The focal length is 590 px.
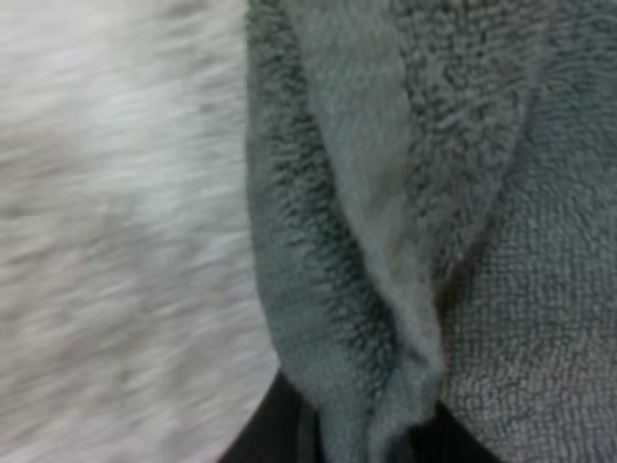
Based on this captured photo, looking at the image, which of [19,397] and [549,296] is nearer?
[19,397]

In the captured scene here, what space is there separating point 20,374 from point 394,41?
8.7 centimetres

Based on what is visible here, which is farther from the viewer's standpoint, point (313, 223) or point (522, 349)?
point (522, 349)

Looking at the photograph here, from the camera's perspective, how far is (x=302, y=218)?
3.90 inches

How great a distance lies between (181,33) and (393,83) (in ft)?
0.119

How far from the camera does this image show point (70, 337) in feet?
0.345

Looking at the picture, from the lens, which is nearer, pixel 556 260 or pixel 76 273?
pixel 76 273

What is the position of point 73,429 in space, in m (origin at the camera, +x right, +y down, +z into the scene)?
(-0.046, 0.035, 0.111)

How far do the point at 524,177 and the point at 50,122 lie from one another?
0.292 feet

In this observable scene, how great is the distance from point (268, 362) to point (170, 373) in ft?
0.064

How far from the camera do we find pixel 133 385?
0.367 feet

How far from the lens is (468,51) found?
4.22 inches

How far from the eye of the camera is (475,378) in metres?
0.131

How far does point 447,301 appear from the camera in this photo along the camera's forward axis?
124mm

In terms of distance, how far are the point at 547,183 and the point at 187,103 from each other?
7.4 cm

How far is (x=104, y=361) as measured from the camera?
0.108 m

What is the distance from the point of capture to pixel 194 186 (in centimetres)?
10.4

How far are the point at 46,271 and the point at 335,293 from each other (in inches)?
1.93

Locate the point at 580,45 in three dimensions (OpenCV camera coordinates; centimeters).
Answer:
(5.1, -3.9, 11.6)

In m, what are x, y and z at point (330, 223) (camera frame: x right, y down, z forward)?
(0.002, -0.003, 0.100)

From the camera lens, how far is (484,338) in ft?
0.421
